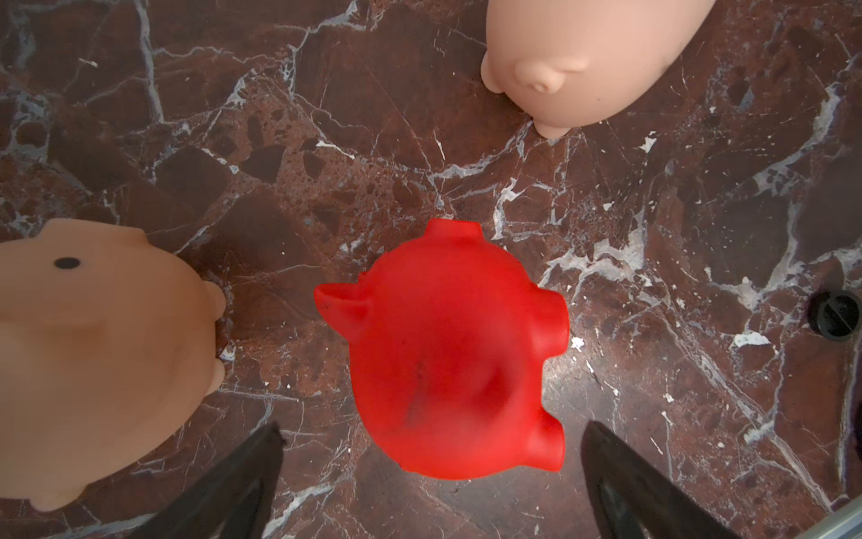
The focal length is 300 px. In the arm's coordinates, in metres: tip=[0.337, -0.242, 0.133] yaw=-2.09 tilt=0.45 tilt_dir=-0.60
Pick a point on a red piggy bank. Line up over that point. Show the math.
Red piggy bank: at (447, 322)
Spot straight below the gripper: (427, 407)
Error right in the image ≈ 0.008 m
Error up in the image ≈ 0.030 m
Image right, in the arm's axes = (cos(yaw), sin(yaw)) = (cos(-2.09), sin(-2.09)) = (-0.496, -0.868)
Image up, in the arm's axes = (-sin(yaw), cos(yaw)) = (0.868, -0.496)
Move = error right × image right + error up × image up = 0.008 × (-0.496, -0.868) + 0.030 × (0.868, -0.496) = (0.022, -0.022) m
Target = tip + move = (0.337, -0.242) + (0.022, -0.022) = (0.359, -0.264) m
Distance to move = √(0.022² + (-0.022)²) = 0.031 m
Already lined up (within 0.02 m)? 0.031 ≥ 0.02, so no
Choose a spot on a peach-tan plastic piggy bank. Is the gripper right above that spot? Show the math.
Peach-tan plastic piggy bank: at (112, 367)
Spot straight below the gripper: (427, 407)
Error right in the image ≈ -0.134 m
Error up in the image ≈ 0.010 m
Image right, in the arm's axes = (cos(yaw), sin(yaw)) = (cos(-2.09), sin(-2.09)) = (-0.496, -0.868)
Image up, in the arm's axes = (-sin(yaw), cos(yaw)) = (0.868, -0.496)
Move = error right × image right + error up × image up = -0.134 × (-0.496, -0.868) + 0.010 × (0.868, -0.496) = (0.075, 0.111) m
Target = tip + move = (0.337, -0.242) + (0.075, 0.111) = (0.412, -0.131) m
Distance to move = √(0.075² + 0.111²) = 0.134 m
Lined up (within 0.02 m)? 0.134 ≥ 0.02, so no
